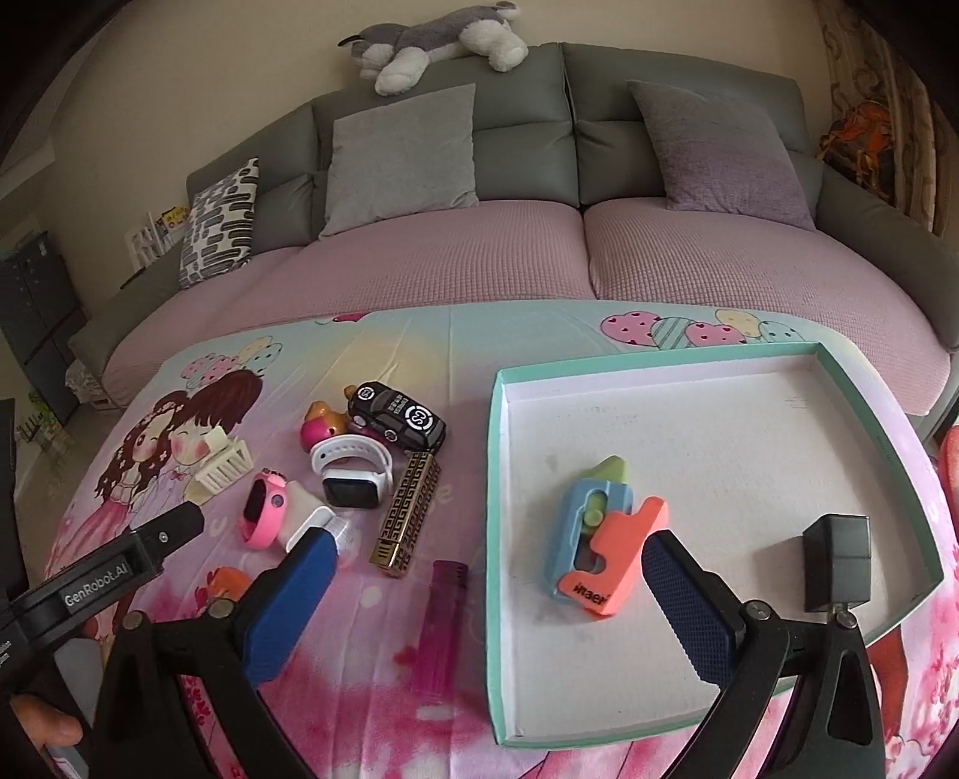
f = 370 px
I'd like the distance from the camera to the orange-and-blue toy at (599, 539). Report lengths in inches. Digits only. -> 6.8
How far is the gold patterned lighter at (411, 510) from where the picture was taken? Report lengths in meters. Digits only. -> 0.211
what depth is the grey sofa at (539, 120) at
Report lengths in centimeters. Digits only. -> 71.9
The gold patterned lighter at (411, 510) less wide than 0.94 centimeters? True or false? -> False.
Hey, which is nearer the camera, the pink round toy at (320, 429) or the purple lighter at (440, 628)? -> purple lighter
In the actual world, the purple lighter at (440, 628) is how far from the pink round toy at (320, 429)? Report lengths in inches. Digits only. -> 6.4
